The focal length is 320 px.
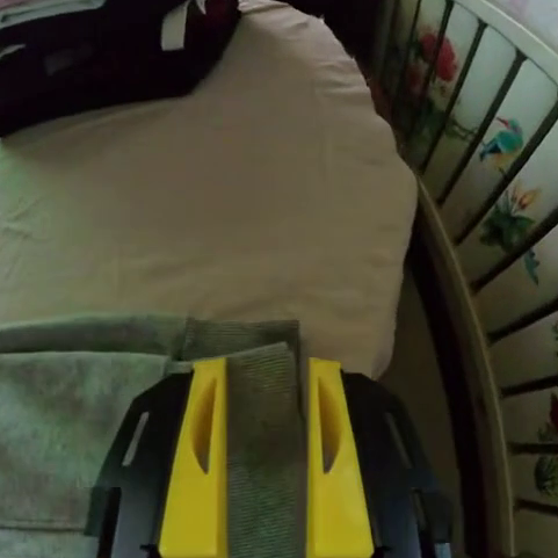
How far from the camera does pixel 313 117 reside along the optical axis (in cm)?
34.9

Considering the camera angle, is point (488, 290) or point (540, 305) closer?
point (540, 305)

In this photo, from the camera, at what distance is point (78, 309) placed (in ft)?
0.810

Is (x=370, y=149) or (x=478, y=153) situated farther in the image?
(x=478, y=153)

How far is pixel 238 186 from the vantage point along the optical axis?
11.91 inches

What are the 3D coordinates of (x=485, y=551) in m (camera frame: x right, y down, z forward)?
(0.678, 0.787, 0.643)

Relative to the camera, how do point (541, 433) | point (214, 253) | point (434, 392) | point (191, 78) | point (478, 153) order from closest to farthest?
point (214, 253), point (191, 78), point (541, 433), point (478, 153), point (434, 392)

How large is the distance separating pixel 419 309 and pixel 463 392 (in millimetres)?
352

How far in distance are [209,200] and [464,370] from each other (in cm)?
91.3

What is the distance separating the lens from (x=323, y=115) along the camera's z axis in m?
0.351

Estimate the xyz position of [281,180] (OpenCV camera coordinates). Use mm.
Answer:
(3, -93, 305)

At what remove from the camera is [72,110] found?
0.381m

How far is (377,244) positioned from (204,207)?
15.4cm

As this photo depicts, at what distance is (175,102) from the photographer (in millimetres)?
372

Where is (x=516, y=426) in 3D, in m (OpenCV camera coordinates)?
(0.575, 0.307, 0.595)

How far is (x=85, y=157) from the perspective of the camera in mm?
338

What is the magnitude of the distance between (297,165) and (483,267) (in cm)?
65.5

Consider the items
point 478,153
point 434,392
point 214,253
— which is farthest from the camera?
point 434,392

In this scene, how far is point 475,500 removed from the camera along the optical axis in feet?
2.501

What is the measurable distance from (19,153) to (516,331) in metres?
0.972

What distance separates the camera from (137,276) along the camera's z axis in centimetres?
26.1

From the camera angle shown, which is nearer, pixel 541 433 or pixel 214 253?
pixel 214 253

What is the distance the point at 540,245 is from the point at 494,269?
0.531 ft
